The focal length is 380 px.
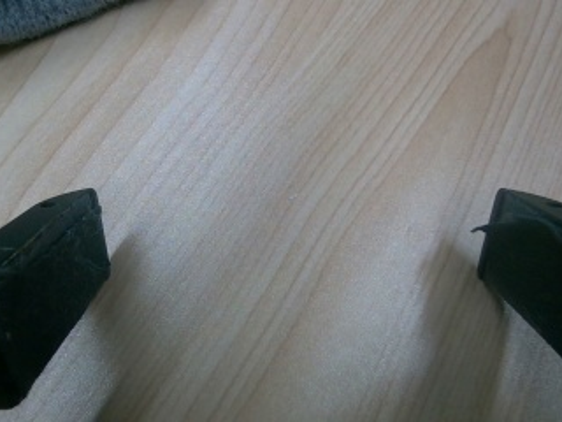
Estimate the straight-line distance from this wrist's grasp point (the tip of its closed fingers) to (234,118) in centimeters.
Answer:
3.5

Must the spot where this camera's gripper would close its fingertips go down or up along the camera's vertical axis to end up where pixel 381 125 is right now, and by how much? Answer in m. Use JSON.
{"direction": "up", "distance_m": 0.027}

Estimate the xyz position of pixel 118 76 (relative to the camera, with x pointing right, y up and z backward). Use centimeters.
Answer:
(-5.1, 4.2, -11.7)

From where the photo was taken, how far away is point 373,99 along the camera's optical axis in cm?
11.6

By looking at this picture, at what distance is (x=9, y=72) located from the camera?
0.380 feet

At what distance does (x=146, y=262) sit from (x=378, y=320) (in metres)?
0.06

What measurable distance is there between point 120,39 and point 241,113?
0.165 ft

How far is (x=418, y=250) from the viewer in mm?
98

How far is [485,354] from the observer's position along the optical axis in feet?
0.29

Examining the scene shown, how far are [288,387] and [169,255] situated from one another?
0.04 m

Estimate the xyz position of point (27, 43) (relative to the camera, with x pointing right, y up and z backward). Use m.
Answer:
(-0.083, 0.055, -0.121)

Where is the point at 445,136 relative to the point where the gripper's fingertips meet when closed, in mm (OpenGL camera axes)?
(42, 24, 0)

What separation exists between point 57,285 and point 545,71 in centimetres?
14.8

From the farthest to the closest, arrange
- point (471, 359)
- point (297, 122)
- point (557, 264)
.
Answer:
point (297, 122) > point (471, 359) > point (557, 264)

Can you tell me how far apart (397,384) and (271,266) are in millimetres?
39

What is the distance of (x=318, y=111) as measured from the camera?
11.4cm

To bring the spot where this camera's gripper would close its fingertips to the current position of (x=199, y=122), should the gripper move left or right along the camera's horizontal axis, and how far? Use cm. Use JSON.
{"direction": "left", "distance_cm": 3.0}

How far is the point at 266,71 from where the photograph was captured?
119 mm

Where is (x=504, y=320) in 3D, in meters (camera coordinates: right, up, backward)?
(0.053, -0.026, -0.093)

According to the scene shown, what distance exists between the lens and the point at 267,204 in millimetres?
102

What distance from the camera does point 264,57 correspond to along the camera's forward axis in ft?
0.40

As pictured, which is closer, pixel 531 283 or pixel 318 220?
pixel 531 283

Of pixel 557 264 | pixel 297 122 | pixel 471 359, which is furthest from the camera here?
pixel 297 122

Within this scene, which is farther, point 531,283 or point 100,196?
point 100,196

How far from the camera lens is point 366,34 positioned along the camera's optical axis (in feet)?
0.42

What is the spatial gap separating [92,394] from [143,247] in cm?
3.5

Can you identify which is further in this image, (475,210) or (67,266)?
(475,210)
